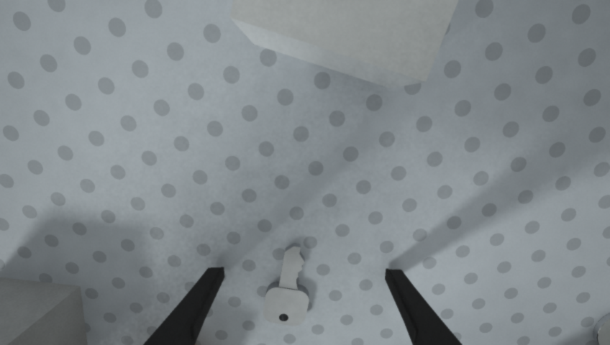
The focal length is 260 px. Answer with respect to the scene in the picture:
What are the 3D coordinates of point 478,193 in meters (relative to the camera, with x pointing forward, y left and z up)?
(0.098, -0.066, -0.008)

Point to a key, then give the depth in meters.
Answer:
[288,292], 0.106 meters

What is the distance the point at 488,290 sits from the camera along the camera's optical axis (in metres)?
0.109

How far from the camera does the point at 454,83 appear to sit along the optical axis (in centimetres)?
8.8

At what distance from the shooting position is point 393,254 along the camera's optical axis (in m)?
0.105

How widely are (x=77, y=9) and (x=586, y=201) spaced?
19.3 cm

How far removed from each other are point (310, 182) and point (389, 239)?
4.0 centimetres

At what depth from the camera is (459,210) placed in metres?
0.100

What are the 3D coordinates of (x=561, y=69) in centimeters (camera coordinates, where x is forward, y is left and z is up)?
(8.6, -8.6, 3.5)

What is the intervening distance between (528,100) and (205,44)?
11.2 centimetres

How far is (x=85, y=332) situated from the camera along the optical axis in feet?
0.384

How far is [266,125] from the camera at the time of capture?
0.302 ft

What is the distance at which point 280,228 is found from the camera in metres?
0.103

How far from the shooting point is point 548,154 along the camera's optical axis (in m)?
0.094
